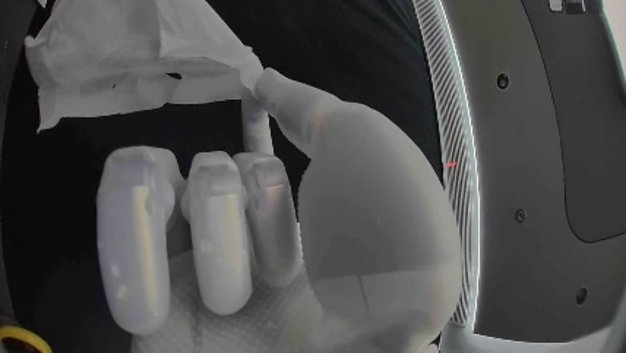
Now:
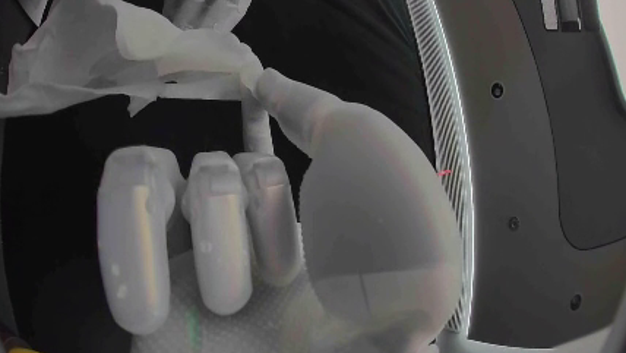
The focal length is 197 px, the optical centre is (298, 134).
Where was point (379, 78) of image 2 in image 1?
[384, 69]
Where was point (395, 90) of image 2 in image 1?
[400, 81]
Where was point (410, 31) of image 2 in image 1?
[414, 23]
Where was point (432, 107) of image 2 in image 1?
[437, 99]
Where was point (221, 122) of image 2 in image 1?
[225, 111]
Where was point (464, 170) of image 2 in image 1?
[470, 162]
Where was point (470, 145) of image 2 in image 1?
[476, 137]
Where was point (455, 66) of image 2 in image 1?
[460, 58]
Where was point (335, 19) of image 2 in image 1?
[339, 10]
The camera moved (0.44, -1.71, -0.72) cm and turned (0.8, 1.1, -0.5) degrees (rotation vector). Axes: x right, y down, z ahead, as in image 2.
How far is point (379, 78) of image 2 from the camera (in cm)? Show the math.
Match in image 1: (384, 69)
Lens distortion: too large to triangulate
Depth by eye ≈ 89.9 cm
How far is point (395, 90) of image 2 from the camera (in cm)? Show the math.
Match in image 1: (400, 81)
Lens distortion: too large to triangulate
Depth by eye ≈ 95.3 cm
